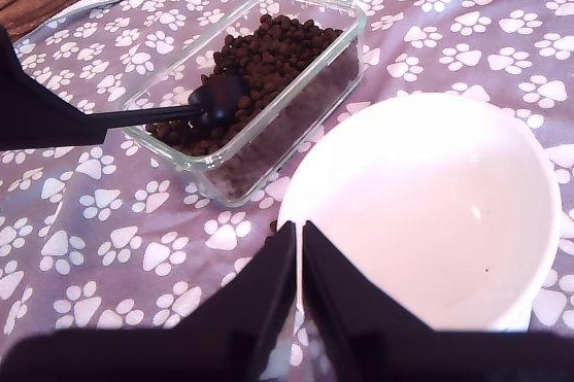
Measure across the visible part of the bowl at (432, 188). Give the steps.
True size ~ 12.5 cm
Opposite edges: (332, 128), (548, 272)
Apparent size = sqrt((548 - 332)**2 + (272 - 128)**2) = 260 px
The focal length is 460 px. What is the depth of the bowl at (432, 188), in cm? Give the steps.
Distance = focal length * true size / apparent size = 460 * 12.5 / 260 = 22.1 cm
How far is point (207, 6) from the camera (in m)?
0.554
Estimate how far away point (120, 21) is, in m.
0.583
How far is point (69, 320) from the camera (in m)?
0.298
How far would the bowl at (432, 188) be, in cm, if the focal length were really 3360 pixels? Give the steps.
Distance = focal length * true size / apparent size = 3360 * 12.5 / 260 = 161.5 cm
